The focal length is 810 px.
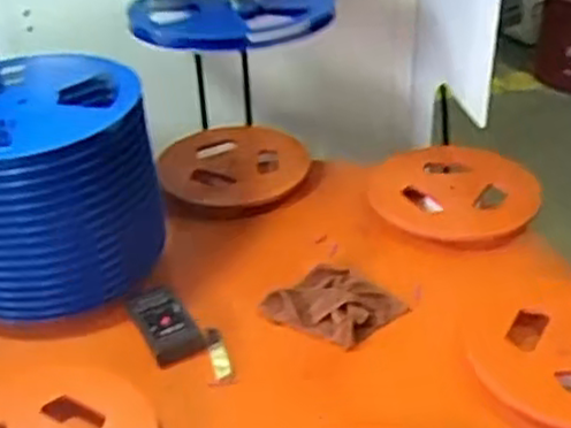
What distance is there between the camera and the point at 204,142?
5.003 ft

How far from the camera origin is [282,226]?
4.272 feet

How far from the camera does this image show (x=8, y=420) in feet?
3.144

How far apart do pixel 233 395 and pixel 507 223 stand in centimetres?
54.1

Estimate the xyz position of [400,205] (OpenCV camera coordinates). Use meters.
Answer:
(0.187, -0.014, 1.335)

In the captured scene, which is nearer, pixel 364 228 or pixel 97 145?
pixel 97 145

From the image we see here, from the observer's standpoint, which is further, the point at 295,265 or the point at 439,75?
the point at 439,75

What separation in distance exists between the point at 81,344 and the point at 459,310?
1.703 ft

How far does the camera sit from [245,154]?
4.885 ft

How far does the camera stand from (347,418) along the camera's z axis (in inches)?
37.48

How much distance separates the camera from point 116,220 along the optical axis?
44.62 inches

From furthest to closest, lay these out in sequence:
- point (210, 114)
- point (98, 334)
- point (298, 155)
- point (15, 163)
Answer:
point (210, 114) → point (298, 155) → point (98, 334) → point (15, 163)

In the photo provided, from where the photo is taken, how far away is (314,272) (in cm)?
122.0

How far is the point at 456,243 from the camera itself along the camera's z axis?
49.29 inches

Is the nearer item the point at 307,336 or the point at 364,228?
the point at 307,336

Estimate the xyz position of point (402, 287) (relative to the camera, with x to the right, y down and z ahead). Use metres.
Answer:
(0.168, 0.105, 1.176)

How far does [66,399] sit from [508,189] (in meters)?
0.779

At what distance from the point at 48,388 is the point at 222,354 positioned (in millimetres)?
229

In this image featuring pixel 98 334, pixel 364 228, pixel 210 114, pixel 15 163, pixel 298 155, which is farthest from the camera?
pixel 210 114

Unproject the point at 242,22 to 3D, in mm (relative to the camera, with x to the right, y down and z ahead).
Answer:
(-68, -300, 1264)

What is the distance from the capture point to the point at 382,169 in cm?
138.4

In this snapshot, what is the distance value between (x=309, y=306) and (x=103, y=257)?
0.985ft

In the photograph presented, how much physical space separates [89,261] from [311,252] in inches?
14.48
